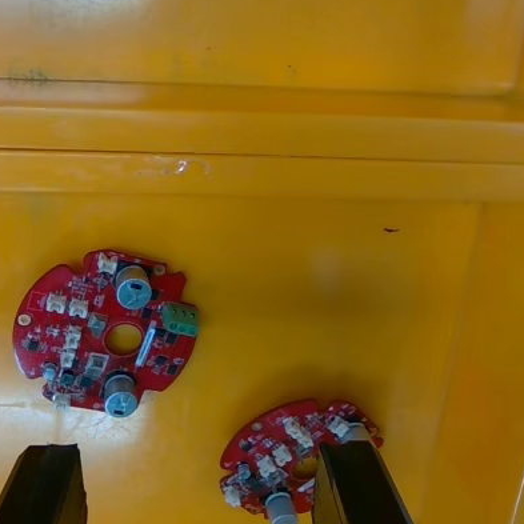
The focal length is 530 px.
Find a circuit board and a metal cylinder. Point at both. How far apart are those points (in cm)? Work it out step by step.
Circuit board: pixel (66, 327), depth ≈ 25.7 cm
Metal cylinder: pixel (119, 395), depth ≈ 26.2 cm
Offset across the image ≈ 4.3 cm
Depth offset = 26.2 - 25.7 = 0.5 cm
Total distance = √(offset across the image² + depth offset²) = √(4.3² + 0.5²) = 4.3 cm
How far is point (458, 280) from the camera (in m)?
0.277
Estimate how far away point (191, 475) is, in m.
0.306
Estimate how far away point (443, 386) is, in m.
0.297
